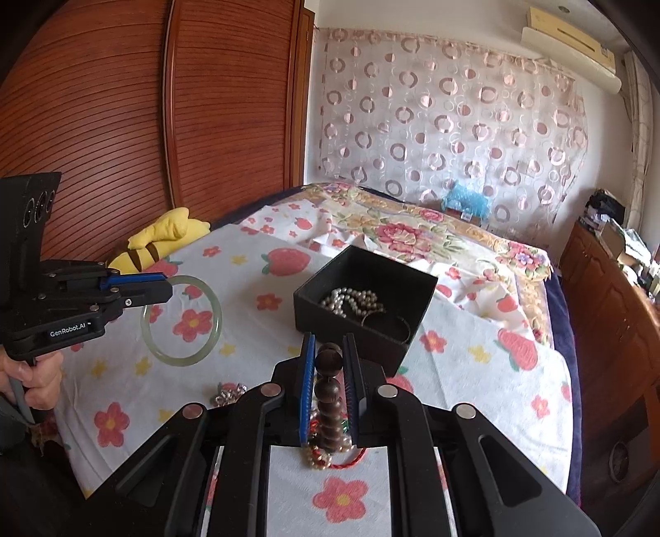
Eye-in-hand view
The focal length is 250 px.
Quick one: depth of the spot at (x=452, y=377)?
24.7 centimetres.
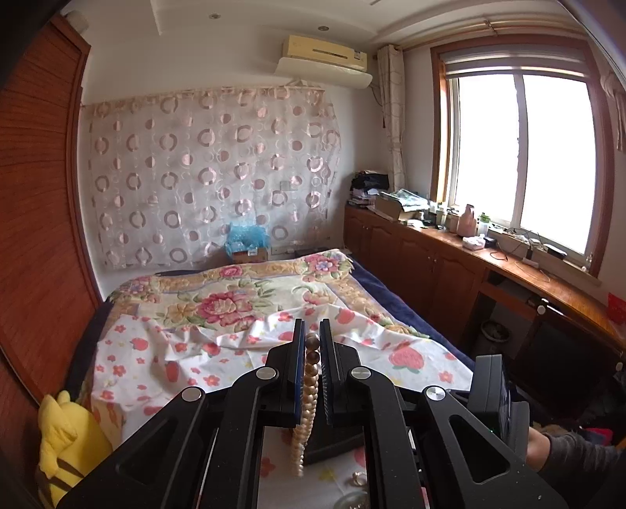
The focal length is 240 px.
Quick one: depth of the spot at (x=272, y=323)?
97.7 centimetres.
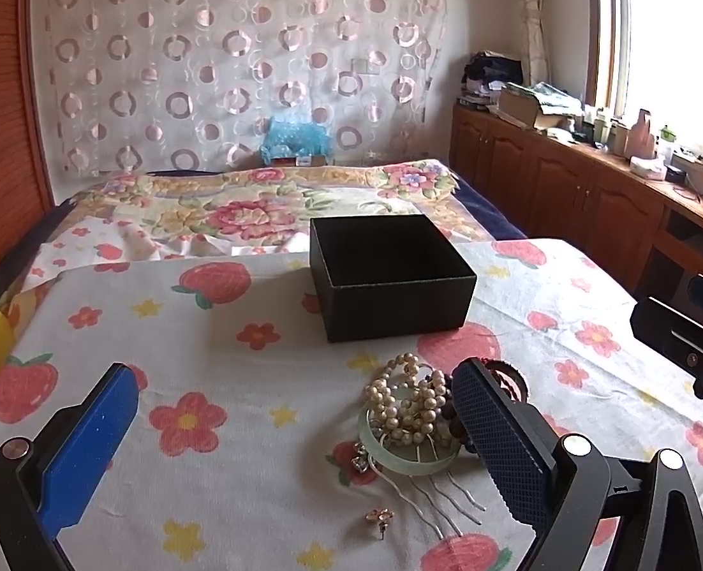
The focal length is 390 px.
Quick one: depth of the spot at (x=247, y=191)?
131.4 centimetres.
